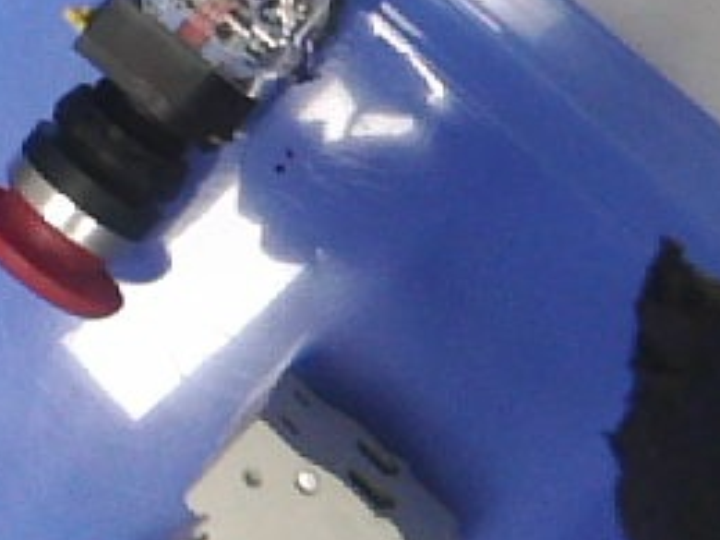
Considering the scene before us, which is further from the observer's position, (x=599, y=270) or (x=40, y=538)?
(x=40, y=538)

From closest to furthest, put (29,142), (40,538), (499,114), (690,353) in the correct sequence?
(690,353) < (29,142) < (499,114) < (40,538)

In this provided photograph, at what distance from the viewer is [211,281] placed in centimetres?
27.4

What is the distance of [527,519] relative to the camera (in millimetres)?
274

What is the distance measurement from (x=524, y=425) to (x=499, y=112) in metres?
0.06

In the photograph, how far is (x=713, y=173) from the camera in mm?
234

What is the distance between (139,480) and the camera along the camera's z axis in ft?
0.92

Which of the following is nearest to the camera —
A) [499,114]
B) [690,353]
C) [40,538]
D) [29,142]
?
[690,353]

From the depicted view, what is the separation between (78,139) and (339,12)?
0.06m

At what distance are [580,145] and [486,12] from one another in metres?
0.03

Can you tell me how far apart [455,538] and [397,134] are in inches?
2.93

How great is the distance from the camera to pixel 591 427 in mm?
270

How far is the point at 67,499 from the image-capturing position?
28.4 cm

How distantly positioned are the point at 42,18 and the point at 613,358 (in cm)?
12.9

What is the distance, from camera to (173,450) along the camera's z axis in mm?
278

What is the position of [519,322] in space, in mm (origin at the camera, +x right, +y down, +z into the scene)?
(29, 9, 268)

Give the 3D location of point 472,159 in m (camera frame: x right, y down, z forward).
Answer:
(0.021, -0.021, 0.265)

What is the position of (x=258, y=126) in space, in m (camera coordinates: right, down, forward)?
(-0.020, -0.028, 0.268)

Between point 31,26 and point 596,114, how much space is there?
11.3 centimetres

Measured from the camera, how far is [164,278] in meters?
0.27

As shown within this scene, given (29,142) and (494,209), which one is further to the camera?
(494,209)

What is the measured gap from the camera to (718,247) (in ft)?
0.79

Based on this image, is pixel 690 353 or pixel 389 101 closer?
pixel 690 353
